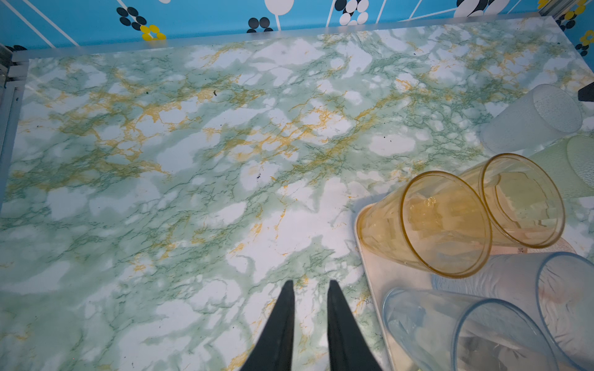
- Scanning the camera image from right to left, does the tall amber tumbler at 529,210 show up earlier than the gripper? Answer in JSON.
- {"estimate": "yes"}
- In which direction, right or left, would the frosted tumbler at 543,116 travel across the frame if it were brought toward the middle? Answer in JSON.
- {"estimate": "left"}
